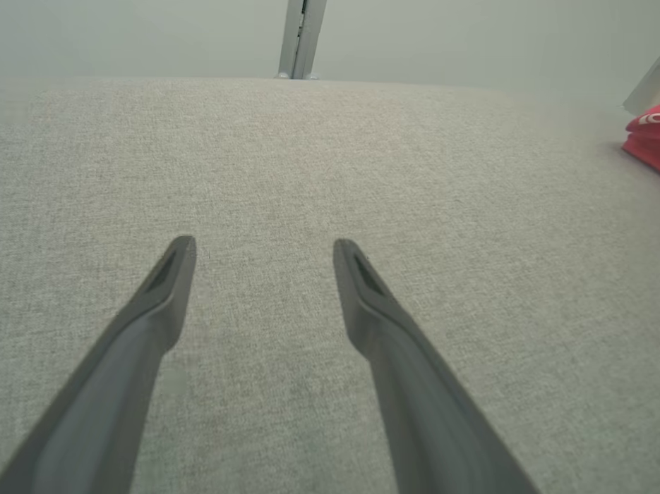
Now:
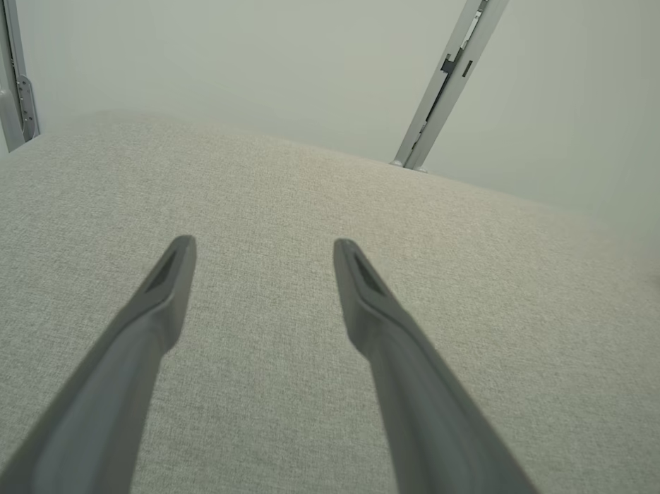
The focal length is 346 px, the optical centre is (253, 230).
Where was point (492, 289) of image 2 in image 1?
[447, 241]
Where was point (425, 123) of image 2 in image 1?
[301, 20]
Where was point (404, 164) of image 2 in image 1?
[291, 75]
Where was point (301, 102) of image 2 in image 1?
[142, 24]
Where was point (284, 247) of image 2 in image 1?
[87, 291]
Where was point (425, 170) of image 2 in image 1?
[315, 76]
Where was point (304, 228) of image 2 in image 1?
[129, 234]
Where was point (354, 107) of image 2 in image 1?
[212, 16]
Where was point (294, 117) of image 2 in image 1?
[141, 46]
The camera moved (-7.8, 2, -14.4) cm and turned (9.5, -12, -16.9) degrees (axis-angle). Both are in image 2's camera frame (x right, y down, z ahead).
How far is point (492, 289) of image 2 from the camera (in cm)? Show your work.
Same point in image 1: (447, 241)
Lens distortion: small
Corrected for the turn = (447, 241) rotated by (-9.5, 12, 16.9) degrees = (542, 385)
Disparity in y = 385 - 289 = 96 px
Pixels from centre = 385 - 230 = 155 px
Depth = (focal length × move down - pixels from centre × move ahead) / disparity = (346 × 2 - 155 × (-14.4)) / 96 = (692 - (-2232)) / 96 = 2924 / 96 = 30.5 cm
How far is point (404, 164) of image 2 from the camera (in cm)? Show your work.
Same point in image 1: (291, 75)
Lens distortion: small
Corrected for the turn = (291, 75) rotated by (-9.5, 12, 16.9) degrees = (398, 160)
Disparity in x = 398 - 404 = -6 px, too small to triangulate
Estimated depth ≈ 89.9 cm
